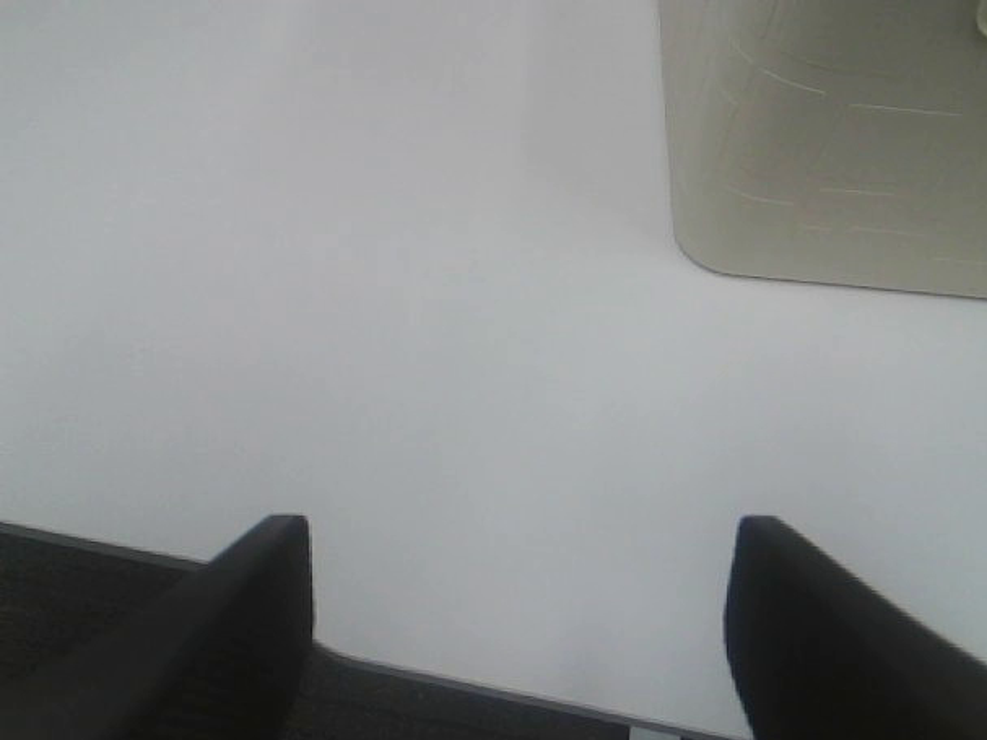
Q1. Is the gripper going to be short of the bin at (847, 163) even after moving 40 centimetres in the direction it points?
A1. No.

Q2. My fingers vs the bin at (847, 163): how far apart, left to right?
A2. 127 millimetres to the right.

